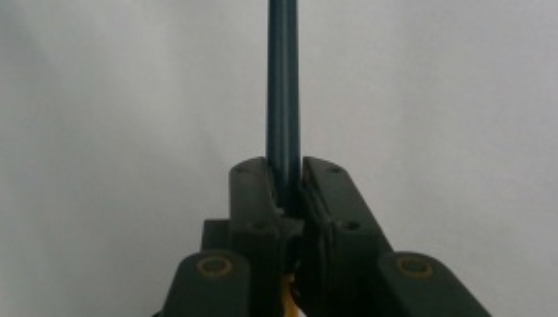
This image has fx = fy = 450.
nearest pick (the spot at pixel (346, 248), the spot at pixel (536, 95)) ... spot at pixel (346, 248)
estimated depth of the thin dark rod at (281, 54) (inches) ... 3.6
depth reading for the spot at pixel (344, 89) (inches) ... 7.0
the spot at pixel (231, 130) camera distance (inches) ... 6.9
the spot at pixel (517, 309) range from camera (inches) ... 6.3
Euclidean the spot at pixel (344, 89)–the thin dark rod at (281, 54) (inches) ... 3.6
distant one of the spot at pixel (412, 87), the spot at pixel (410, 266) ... spot at pixel (412, 87)
